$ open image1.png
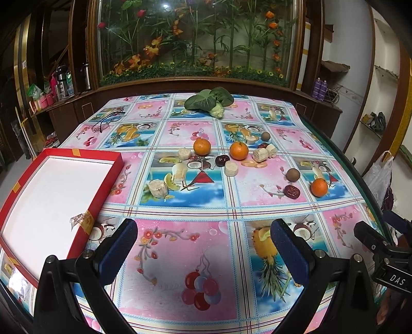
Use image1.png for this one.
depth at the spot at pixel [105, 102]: 112.8 centimetres.
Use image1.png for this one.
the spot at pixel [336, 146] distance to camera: 36.4 centimetres.
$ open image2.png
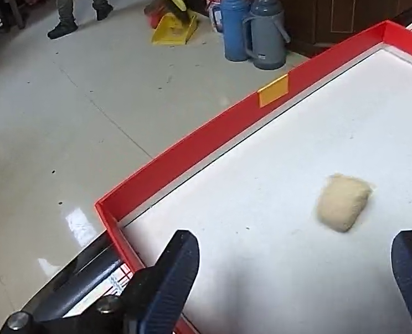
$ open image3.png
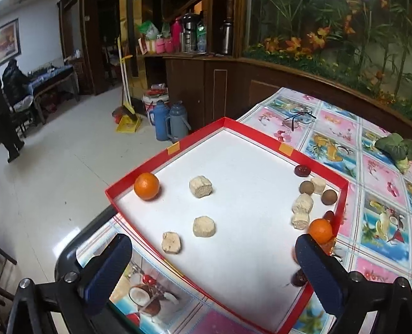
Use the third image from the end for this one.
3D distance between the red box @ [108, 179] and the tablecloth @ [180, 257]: 15.8 centimetres.
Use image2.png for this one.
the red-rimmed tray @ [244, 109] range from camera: 19.9 centimetres.
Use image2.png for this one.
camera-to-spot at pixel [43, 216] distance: 127.9 centimetres.
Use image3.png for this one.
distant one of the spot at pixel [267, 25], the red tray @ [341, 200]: The spot at pixel [267, 25].
